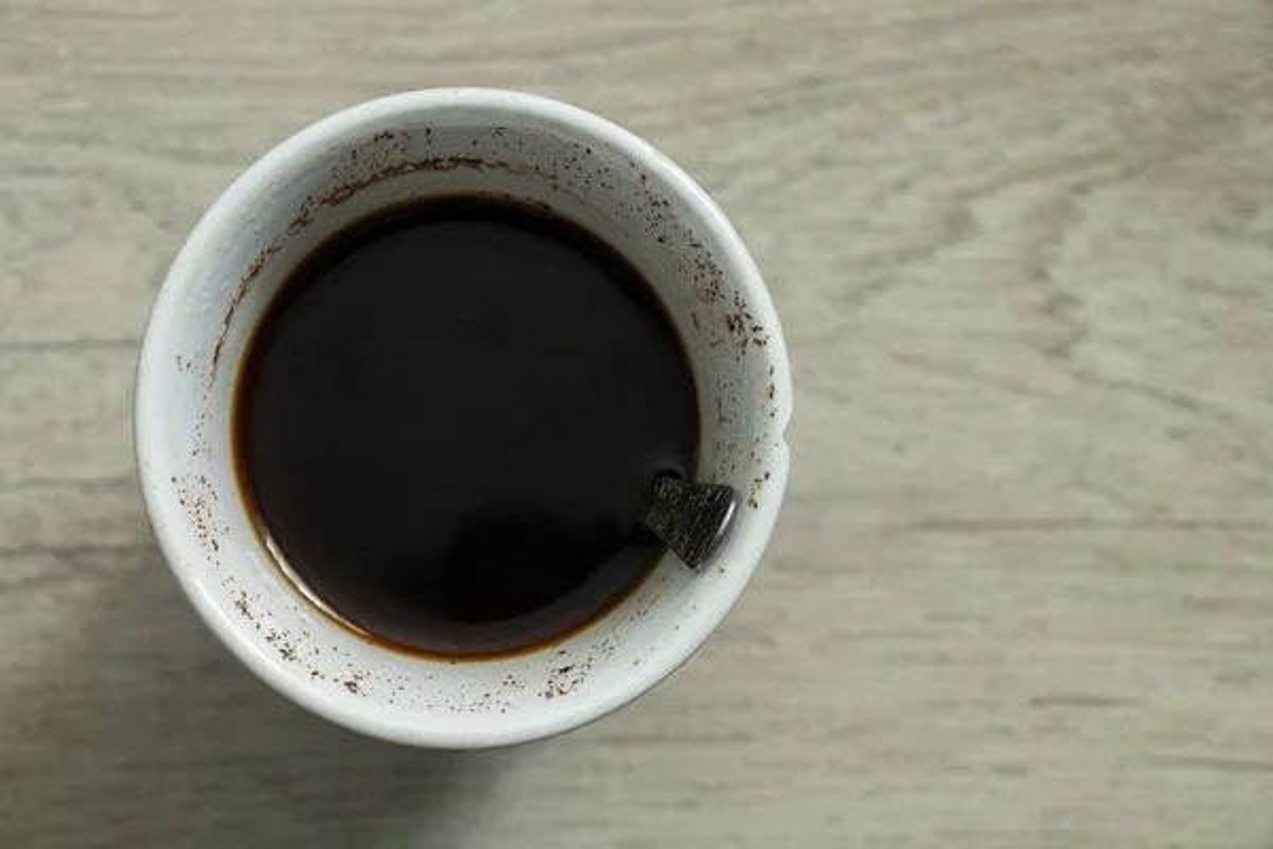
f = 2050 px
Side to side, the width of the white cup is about 8.2 cm.
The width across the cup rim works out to 7.9 cm.
